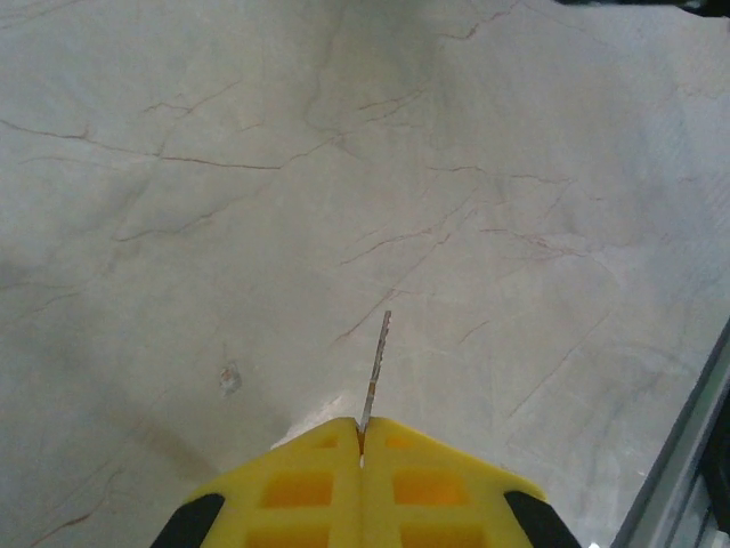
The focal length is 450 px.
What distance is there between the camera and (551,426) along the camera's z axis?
0.186m

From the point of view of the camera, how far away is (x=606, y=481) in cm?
21.0

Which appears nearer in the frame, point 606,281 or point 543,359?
point 543,359

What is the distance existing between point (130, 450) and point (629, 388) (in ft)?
0.778

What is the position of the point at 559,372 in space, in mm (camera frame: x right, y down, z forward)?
(87, 42, 194)

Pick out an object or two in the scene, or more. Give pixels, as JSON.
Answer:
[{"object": "thin pale metallic key", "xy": [375, 365]}]

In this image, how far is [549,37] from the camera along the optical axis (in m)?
0.216

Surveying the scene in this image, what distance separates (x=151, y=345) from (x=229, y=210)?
36mm

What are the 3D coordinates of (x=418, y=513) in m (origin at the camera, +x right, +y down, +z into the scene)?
(0.008, 0.032, 0.060)

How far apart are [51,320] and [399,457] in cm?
7.1

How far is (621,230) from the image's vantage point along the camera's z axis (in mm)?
245

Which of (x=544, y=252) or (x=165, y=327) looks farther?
(x=544, y=252)

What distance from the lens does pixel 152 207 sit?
0.326ft

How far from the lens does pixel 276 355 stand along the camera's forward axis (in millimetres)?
114

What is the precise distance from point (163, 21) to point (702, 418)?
0.371 metres

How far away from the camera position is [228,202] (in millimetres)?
110

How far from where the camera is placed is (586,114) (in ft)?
0.761

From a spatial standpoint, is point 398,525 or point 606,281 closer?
point 398,525
